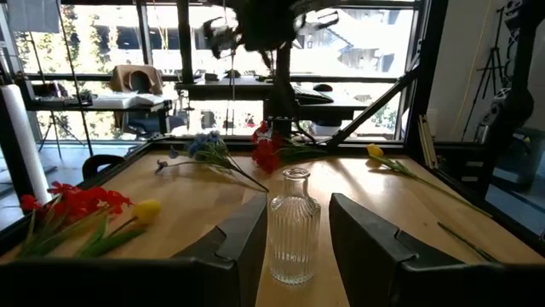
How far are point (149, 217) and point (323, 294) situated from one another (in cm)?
27.8

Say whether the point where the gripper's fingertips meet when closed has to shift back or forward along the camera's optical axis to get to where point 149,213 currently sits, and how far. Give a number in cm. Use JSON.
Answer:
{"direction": "forward", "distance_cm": 31.1}

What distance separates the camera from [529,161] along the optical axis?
260.4 centimetres

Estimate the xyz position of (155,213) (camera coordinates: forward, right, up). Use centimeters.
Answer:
(42.9, -18.7, -8.9)

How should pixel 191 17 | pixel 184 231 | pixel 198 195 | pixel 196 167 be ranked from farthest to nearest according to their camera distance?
pixel 191 17, pixel 196 167, pixel 198 195, pixel 184 231

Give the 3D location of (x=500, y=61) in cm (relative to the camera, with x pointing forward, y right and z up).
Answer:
(313.4, 258.6, 108.6)

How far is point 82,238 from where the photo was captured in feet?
1.261

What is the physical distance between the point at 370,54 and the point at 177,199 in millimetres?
3218

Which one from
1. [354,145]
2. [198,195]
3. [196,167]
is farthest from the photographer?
[354,145]

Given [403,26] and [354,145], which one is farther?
[403,26]

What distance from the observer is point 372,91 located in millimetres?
3357

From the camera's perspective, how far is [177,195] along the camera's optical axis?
1.674ft

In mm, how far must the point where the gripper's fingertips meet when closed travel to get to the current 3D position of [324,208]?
384

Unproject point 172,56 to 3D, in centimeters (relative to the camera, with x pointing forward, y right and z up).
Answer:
(293.3, -109.7, 106.5)

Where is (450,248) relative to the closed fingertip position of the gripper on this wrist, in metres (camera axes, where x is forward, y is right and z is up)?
(0.271, 0.234, -0.109)

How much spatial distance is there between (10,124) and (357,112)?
75.87 inches

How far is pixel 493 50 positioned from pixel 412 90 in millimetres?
3343

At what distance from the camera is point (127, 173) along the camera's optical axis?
59.7 centimetres

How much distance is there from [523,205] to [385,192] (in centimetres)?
262.4

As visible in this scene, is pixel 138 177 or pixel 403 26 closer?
pixel 138 177

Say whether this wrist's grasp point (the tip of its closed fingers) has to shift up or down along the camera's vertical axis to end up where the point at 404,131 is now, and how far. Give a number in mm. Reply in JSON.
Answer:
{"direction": "up", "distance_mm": 88}

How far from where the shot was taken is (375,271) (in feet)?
0.220

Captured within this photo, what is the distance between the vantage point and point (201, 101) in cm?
111.2

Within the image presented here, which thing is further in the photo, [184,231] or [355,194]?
[355,194]

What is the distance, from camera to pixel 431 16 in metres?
0.644

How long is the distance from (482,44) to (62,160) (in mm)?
4710

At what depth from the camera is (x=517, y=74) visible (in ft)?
2.276
